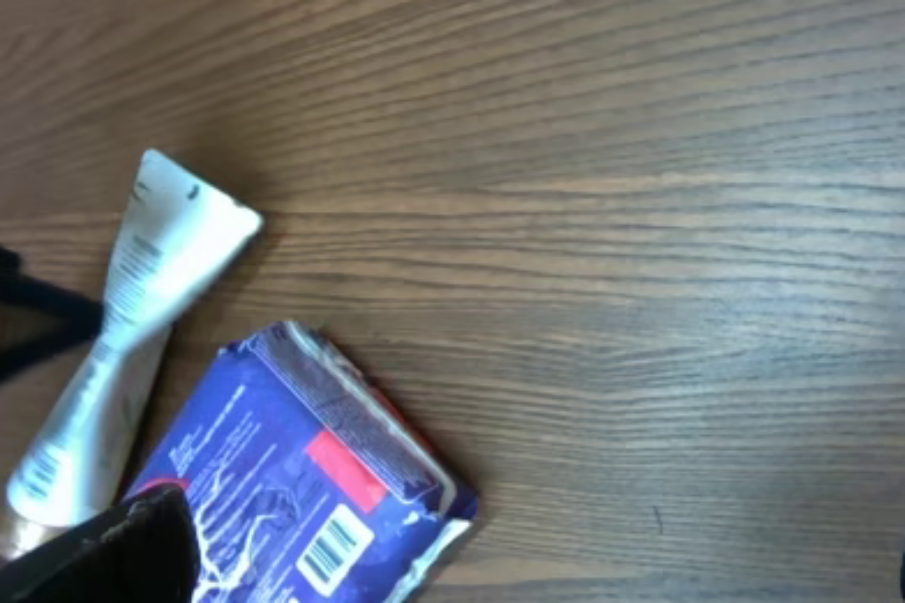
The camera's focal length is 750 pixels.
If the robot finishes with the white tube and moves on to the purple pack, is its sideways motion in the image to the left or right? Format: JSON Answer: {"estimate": "right"}
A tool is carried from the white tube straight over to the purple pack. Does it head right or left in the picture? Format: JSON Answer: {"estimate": "right"}
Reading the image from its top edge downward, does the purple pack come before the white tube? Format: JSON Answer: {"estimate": "no"}
